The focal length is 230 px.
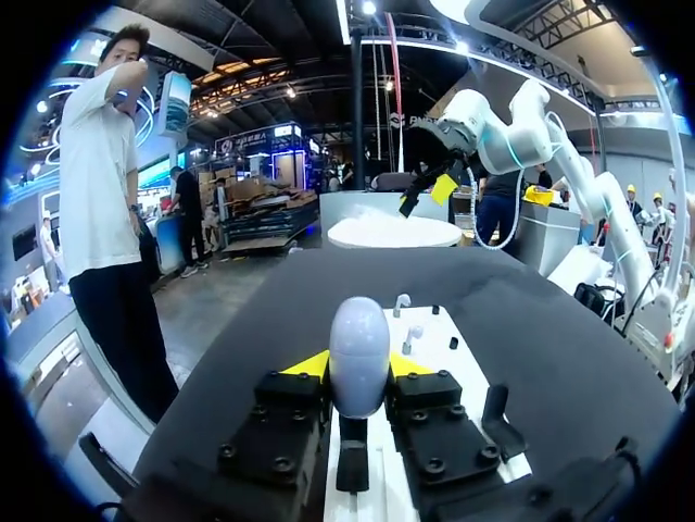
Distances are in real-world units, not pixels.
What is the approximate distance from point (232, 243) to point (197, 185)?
95.3 centimetres

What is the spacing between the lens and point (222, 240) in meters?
2.856

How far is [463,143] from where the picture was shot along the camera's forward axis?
1.097ft

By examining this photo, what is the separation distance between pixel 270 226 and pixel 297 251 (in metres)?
2.285

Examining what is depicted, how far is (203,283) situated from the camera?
206.7cm

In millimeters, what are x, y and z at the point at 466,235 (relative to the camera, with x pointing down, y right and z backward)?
(-240, 846, -1635)

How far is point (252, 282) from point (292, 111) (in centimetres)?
486.1

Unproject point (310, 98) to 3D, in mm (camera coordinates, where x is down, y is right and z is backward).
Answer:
(-4211, -1203, -4526)

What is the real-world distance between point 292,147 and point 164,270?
397.3 cm

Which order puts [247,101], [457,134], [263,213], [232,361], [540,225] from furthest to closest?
[247,101], [263,213], [540,225], [457,134], [232,361]

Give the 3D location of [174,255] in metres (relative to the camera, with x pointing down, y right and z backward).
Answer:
(-0.138, -2.257, -2.143)

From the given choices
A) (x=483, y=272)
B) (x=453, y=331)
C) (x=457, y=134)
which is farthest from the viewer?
(x=483, y=272)

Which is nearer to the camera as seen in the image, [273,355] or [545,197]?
[273,355]

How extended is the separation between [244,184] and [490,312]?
312.7 cm

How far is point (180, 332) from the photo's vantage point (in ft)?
4.162

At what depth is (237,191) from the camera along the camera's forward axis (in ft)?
8.834

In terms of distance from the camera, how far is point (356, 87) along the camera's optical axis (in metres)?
2.217

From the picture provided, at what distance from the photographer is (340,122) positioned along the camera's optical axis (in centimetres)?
485.6

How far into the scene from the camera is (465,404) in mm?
166

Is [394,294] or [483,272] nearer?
[394,294]

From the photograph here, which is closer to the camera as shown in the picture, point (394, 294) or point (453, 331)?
point (453, 331)

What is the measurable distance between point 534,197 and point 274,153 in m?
5.181

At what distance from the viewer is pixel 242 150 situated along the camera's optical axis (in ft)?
14.952
